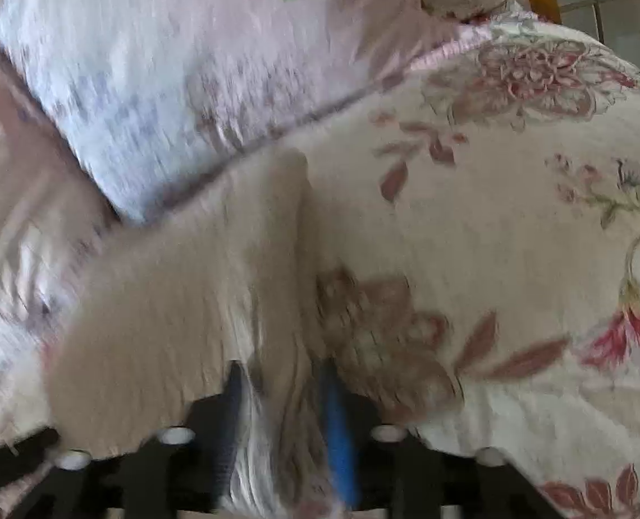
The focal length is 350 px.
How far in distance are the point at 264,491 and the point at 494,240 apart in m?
0.161

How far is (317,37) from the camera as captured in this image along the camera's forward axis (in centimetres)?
25.7

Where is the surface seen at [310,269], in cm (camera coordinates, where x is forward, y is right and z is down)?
(21.4, -0.6, 0.6)

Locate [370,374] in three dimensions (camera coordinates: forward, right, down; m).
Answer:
(0.155, 0.025, 0.053)

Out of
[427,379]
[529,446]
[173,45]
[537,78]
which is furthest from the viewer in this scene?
[173,45]

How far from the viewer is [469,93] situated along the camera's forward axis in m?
0.247

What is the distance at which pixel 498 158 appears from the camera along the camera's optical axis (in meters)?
0.195

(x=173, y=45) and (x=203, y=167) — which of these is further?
(x=203, y=167)

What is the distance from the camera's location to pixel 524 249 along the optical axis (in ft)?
0.504

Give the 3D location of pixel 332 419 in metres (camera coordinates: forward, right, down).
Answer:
(0.088, 0.004, 0.043)

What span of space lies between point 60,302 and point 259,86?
379mm

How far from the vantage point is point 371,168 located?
9.67 inches

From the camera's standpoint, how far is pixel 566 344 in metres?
0.119

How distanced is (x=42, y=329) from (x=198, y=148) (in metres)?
0.390

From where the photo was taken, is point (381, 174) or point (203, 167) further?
point (203, 167)

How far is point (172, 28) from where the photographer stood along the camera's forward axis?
23.5 centimetres

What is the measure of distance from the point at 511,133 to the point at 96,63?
0.361 metres

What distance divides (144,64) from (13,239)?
0.285 meters

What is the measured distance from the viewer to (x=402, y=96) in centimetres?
28.5

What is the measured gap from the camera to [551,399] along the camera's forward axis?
0.110 metres

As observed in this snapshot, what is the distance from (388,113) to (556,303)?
0.690ft

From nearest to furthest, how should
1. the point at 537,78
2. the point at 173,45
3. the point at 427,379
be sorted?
the point at 427,379
the point at 537,78
the point at 173,45

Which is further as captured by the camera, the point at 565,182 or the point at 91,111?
the point at 91,111
